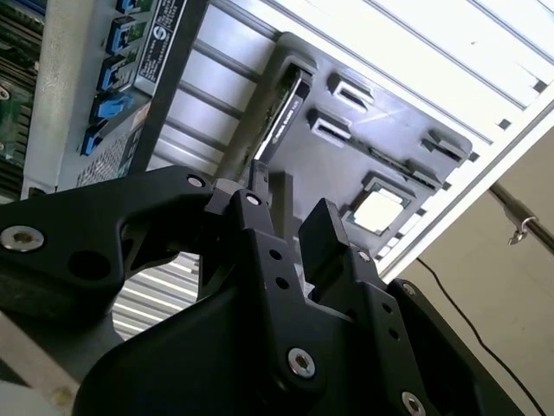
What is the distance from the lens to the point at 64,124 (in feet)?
0.529

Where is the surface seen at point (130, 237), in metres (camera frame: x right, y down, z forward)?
(-0.037, 0.008, 0.087)

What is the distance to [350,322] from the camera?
8.6 centimetres

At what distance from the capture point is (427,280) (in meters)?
1.611

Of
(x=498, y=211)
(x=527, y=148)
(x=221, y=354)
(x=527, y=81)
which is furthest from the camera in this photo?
(x=498, y=211)

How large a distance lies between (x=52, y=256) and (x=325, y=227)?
98mm

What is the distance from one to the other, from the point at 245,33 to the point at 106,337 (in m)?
0.286

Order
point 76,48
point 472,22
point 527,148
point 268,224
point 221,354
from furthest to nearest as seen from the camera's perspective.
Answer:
point 527,148 > point 472,22 > point 76,48 > point 268,224 > point 221,354

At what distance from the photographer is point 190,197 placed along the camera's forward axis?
102 millimetres

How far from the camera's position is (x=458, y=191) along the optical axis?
37.4 cm

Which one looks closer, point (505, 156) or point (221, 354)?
point (221, 354)

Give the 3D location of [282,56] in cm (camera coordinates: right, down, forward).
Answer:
(0.6, -13.0, 29.4)

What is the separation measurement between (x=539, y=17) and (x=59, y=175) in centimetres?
37.7

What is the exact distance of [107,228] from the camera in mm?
74

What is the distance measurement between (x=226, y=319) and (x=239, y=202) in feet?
0.143

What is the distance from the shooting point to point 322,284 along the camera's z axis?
0.123 m

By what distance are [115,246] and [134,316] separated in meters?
0.491

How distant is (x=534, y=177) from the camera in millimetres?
1273

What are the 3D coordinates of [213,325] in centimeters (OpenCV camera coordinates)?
(-1.3, 2.4, 6.9)

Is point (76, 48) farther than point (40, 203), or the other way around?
point (76, 48)

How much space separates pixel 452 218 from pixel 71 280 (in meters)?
0.411

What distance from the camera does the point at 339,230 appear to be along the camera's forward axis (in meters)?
0.134
